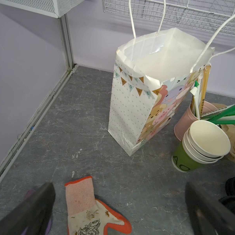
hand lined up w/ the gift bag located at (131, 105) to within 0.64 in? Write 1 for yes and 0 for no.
0
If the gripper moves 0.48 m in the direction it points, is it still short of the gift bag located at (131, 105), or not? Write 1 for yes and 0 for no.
0
